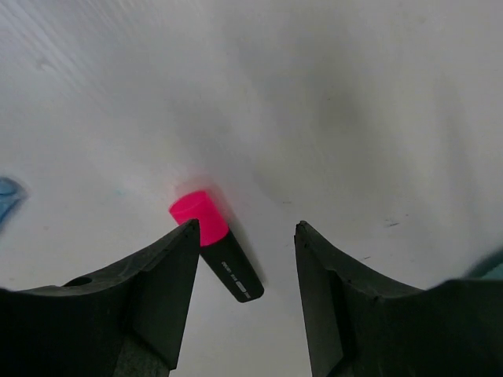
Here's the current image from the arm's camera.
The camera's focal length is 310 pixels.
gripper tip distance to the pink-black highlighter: 6.2 cm
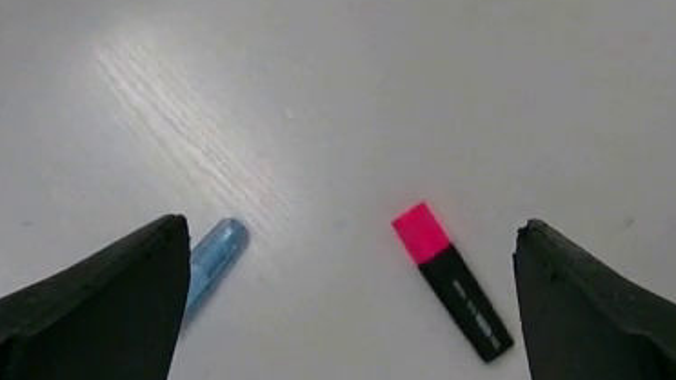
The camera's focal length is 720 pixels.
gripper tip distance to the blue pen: 30.6 cm
